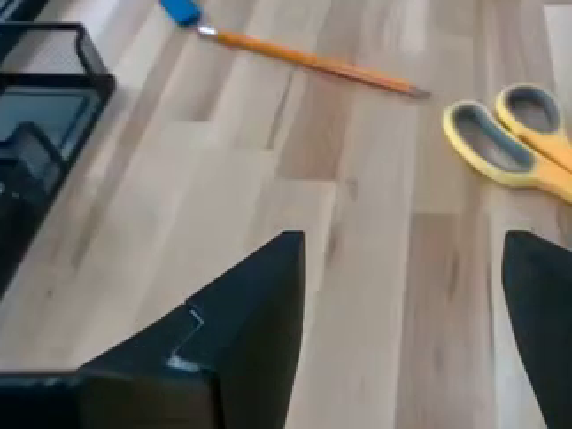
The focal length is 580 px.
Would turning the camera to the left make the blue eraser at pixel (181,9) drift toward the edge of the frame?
No.
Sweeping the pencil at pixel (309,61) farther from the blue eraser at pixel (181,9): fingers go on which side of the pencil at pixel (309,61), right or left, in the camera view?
Left.
